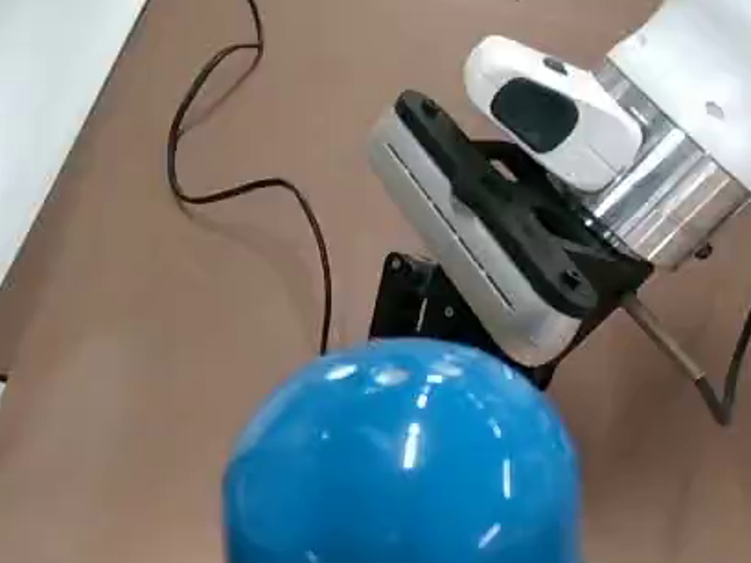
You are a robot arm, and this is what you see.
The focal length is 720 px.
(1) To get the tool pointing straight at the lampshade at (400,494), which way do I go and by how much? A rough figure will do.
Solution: 0 millimeters left, 34 millimeters up.
